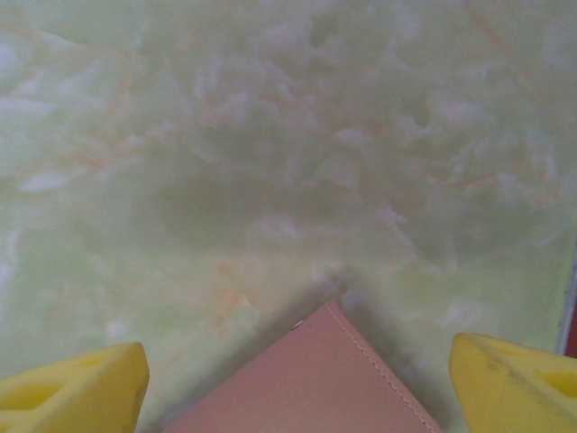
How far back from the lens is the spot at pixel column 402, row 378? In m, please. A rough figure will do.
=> 0.14
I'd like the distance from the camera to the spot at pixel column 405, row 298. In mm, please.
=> 137
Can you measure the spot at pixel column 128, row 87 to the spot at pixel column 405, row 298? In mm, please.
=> 143
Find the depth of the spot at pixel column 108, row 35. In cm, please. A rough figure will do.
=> 15
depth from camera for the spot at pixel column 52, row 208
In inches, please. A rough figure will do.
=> 6
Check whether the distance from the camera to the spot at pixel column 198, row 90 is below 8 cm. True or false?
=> false
